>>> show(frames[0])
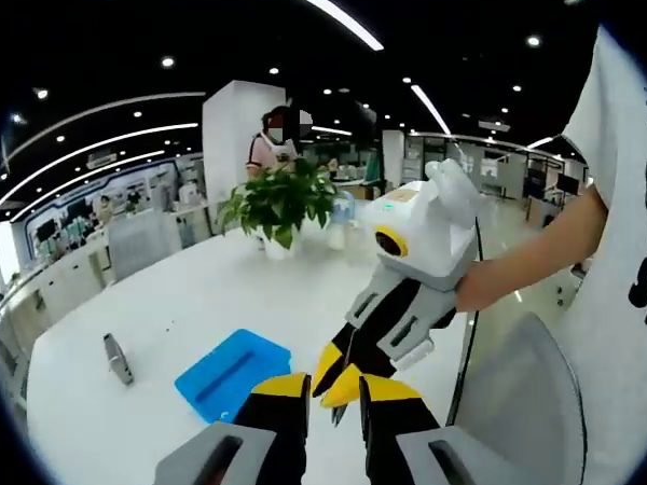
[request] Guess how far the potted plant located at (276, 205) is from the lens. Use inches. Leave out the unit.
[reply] 24.3
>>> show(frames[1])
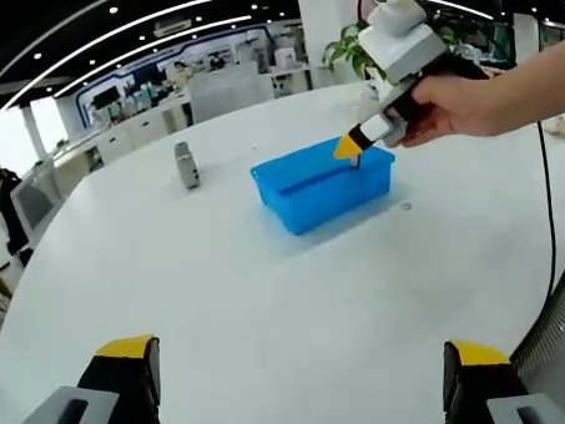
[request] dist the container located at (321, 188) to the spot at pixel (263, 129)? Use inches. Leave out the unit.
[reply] 19.4
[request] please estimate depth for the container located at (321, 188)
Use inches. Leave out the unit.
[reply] 11.4
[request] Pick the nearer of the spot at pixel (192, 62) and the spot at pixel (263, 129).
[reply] spot at pixel (263, 129)
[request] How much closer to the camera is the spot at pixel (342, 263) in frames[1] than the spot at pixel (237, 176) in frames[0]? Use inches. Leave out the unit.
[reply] 107.5
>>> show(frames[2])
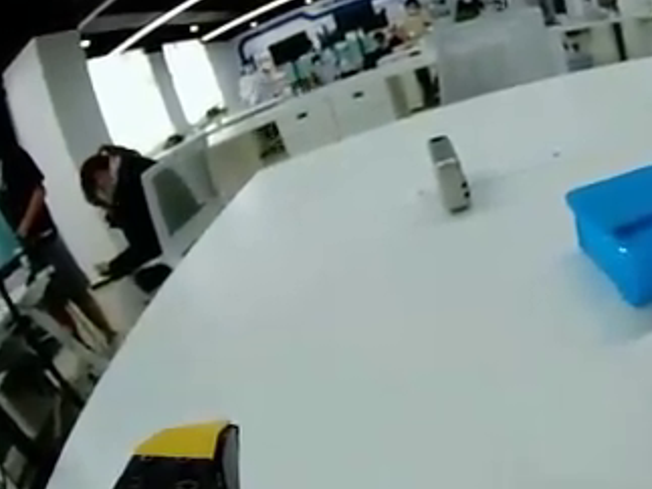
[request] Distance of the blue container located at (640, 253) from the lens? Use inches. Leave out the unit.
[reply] 8.7
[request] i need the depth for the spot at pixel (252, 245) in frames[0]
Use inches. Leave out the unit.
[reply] 36.8
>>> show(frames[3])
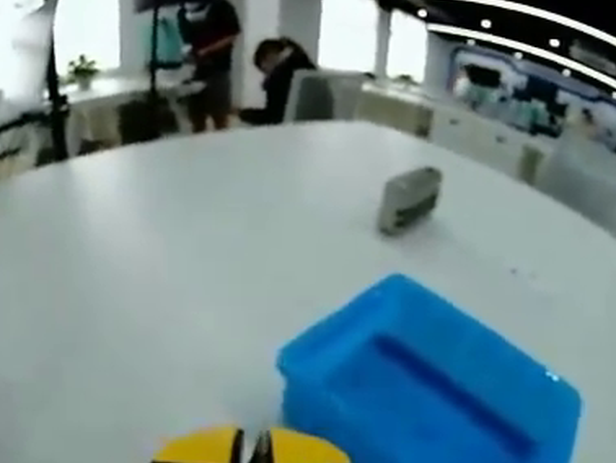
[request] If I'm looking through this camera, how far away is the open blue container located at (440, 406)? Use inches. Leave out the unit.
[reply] 8.0
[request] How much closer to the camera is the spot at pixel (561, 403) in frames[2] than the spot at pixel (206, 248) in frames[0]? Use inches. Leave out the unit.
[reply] 28.8
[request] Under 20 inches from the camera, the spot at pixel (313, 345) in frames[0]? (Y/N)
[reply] Y.
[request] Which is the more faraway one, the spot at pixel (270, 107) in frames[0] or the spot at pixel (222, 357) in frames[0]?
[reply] spot at pixel (270, 107) in frames[0]
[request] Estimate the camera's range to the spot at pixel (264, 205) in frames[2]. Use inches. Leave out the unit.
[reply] 34.8
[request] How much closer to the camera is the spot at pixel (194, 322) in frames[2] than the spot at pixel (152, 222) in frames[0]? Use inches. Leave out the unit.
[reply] 29.8
